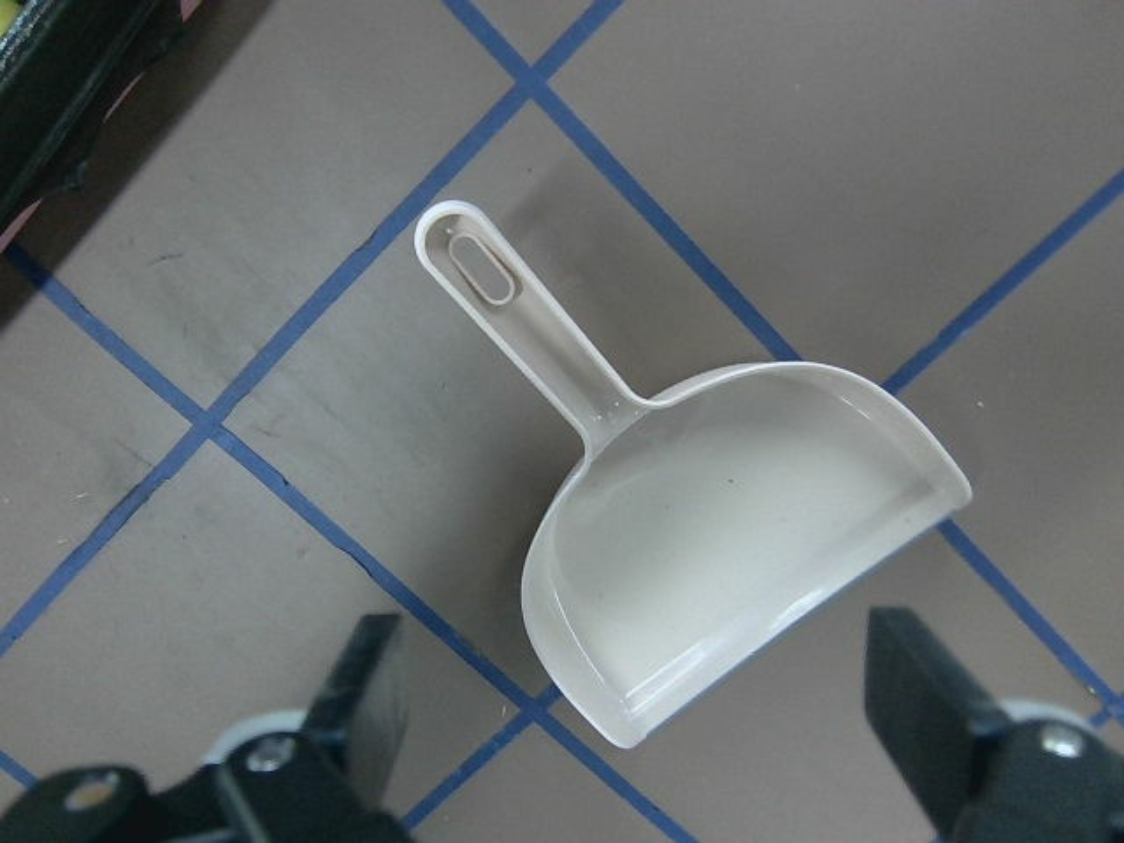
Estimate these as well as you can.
- max dimension of the dustpan handle (cm): 14.1
- true width of the dustpan handle (cm): 3.6
